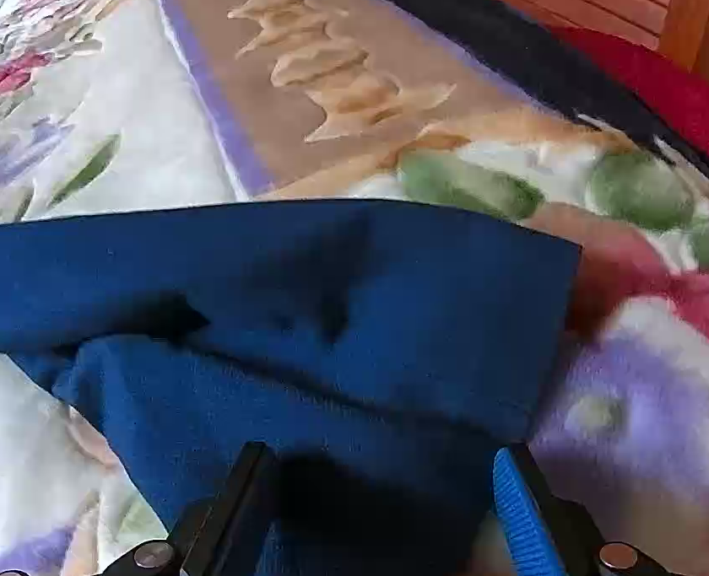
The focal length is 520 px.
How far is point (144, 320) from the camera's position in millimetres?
138

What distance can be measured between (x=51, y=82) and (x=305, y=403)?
1.087ft

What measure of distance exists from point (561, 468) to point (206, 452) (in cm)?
8.2

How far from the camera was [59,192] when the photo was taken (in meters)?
0.21

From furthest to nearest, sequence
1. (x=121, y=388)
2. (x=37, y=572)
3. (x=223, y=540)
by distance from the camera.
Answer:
1. (x=121, y=388)
2. (x=37, y=572)
3. (x=223, y=540)

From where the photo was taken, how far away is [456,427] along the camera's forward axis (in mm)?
114

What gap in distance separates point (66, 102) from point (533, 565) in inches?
13.31

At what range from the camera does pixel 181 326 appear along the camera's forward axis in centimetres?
13.9

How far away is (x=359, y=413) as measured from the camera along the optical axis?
11.6cm

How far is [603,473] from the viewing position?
0.11m

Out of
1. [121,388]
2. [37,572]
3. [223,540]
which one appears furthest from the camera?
[121,388]

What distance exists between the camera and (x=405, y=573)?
0.10 m

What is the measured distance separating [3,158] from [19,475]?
216mm

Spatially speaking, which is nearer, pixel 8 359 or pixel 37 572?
pixel 37 572

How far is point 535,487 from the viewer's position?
0.09m

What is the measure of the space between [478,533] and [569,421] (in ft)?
0.12

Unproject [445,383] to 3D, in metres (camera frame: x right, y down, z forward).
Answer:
(0.021, 0.022, 0.120)

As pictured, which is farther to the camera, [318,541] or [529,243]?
[529,243]

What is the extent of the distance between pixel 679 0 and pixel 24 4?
2.536 feet

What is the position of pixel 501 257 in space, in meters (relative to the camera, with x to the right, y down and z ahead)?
(0.039, -0.008, 0.135)

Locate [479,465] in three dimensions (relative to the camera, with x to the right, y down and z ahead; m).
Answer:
(0.028, 0.039, 0.109)

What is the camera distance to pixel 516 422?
114 millimetres
